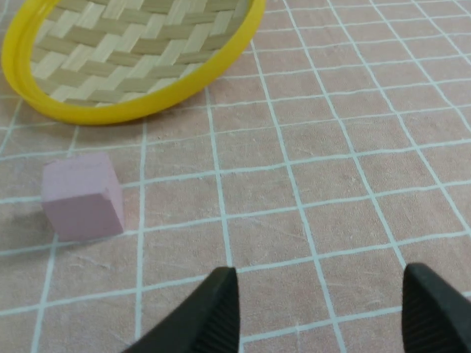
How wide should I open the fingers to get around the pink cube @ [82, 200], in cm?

4 centimeters

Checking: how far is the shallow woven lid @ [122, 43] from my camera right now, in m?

0.39 meters

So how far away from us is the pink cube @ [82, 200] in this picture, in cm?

24 centimeters

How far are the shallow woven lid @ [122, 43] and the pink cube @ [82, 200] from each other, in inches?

8 inches

